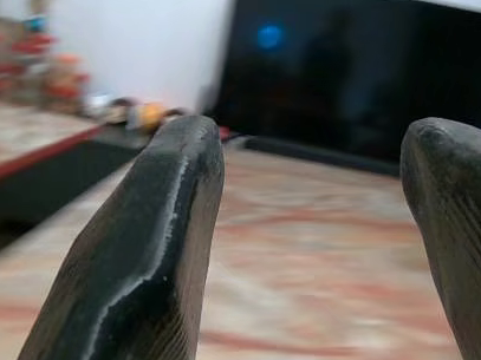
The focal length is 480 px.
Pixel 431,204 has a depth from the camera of 0.09 m.
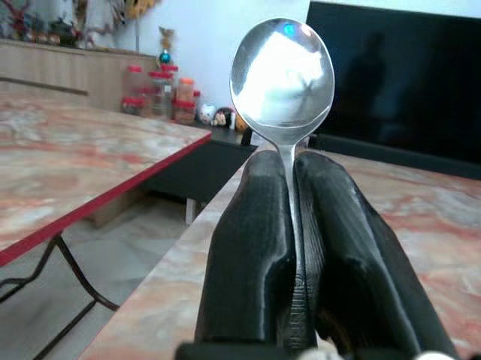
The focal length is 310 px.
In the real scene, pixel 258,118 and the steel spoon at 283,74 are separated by 0.02 m, point to point.
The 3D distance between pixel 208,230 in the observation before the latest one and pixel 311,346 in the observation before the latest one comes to 0.29 m.
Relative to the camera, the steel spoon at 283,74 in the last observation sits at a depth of 0.11 m.
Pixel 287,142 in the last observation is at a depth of 0.11 m.
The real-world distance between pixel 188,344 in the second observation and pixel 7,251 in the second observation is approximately 0.35 m.
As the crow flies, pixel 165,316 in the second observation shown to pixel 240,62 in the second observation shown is 0.24 m.
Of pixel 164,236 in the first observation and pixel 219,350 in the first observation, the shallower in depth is pixel 164,236 in the first observation.
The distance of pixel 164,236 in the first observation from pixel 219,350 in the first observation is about 0.28 m.
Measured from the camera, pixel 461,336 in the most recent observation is 0.29 m away.
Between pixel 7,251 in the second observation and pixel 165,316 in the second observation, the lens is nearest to pixel 165,316 in the second observation.
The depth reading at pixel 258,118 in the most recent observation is 0.12 m.
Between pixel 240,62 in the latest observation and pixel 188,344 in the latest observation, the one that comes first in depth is pixel 188,344 in the latest observation.
